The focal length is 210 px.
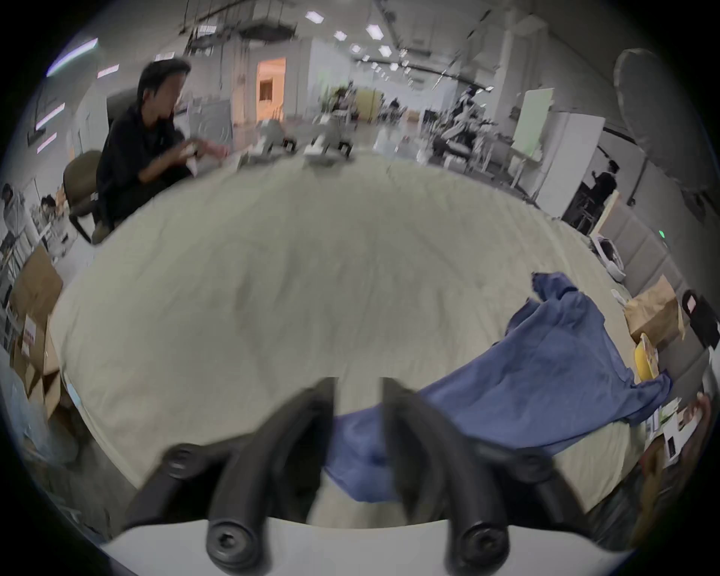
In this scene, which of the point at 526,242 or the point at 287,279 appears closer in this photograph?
the point at 287,279

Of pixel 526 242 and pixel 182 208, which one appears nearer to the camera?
pixel 182 208

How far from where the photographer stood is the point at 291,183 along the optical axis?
483 millimetres

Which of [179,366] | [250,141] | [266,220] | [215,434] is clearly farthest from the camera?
[250,141]

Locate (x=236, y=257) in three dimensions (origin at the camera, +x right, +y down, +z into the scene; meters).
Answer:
(-0.183, -0.047, 0.282)

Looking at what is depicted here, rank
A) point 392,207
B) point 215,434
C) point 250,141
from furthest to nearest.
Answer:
1. point 250,141
2. point 392,207
3. point 215,434

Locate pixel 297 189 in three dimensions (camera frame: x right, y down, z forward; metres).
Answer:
(-0.149, -0.236, 0.456)

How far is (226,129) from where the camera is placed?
60.04 inches

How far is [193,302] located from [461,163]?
3583mm

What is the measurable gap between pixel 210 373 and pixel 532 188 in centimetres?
428.7

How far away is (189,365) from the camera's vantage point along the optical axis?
16.9cm

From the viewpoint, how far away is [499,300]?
0.29 metres

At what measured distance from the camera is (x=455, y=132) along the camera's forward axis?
282.8 centimetres

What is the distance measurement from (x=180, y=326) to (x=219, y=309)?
57mm

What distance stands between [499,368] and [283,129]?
3.044 ft

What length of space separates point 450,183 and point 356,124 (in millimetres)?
5704

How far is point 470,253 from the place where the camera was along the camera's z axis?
36.6 cm

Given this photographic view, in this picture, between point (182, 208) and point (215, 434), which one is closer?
point (215, 434)

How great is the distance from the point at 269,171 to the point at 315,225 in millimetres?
372

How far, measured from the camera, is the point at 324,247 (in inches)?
12.45

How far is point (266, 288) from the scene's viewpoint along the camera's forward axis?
9.88 inches

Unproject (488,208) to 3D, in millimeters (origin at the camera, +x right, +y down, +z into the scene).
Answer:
(404, -254, 563)

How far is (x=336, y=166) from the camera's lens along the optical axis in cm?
60.8
